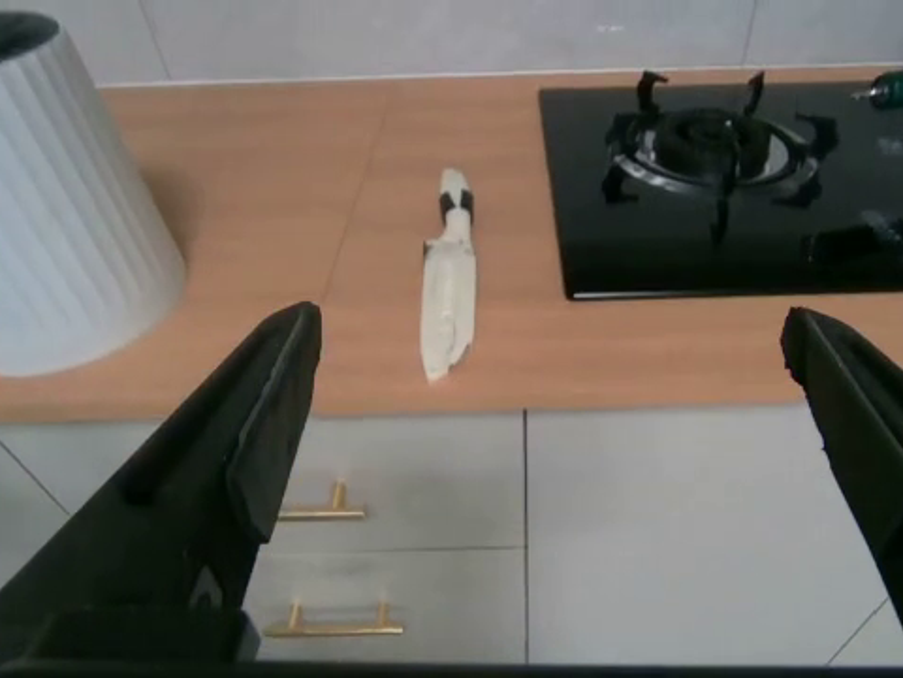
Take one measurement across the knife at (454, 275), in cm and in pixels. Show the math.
Actual size ≈ 4.3 cm
Endpoints: (424, 274), (477, 276)
Apparent size = √((477 − 424)² + (276 − 274)²) = 53 px
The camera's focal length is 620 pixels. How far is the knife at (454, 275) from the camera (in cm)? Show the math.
Depth = focal length × actual size ÷ apparent size = 620 × 4.3 ÷ 53 = 50.3 cm
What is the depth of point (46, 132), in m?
0.377
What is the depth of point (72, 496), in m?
0.487
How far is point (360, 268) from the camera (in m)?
0.521
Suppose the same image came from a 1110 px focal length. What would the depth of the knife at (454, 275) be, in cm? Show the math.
Depth = focal length × actual size ÷ apparent size = 1110 × 4.3 ÷ 53 = 90.1 cm
